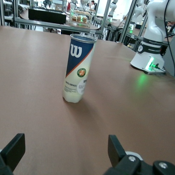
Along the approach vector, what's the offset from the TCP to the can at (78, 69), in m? 0.263 meters
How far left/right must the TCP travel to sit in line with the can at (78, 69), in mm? 18 millimeters right
